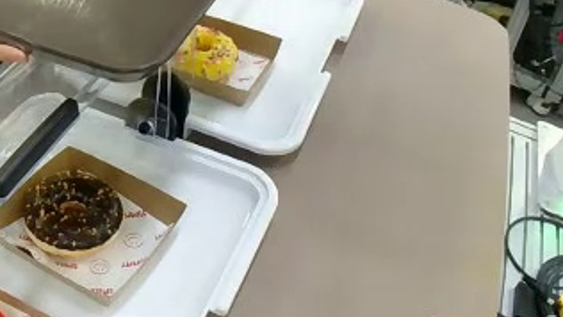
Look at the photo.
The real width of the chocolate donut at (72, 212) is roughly 9.0 cm.
